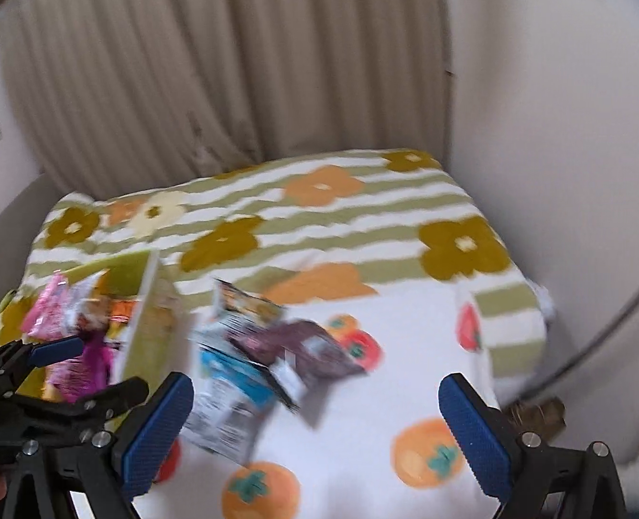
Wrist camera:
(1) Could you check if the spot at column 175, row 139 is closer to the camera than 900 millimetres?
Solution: no
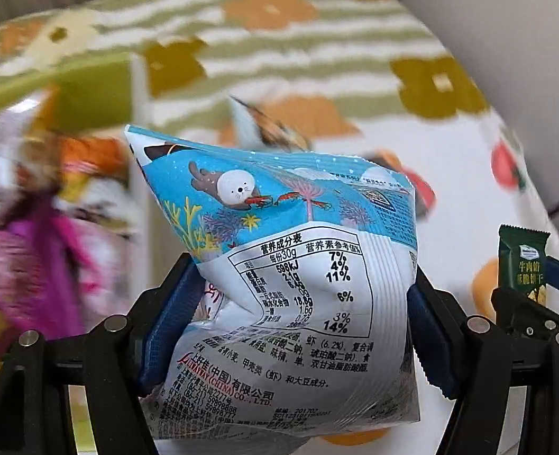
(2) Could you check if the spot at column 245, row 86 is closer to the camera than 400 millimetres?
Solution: no
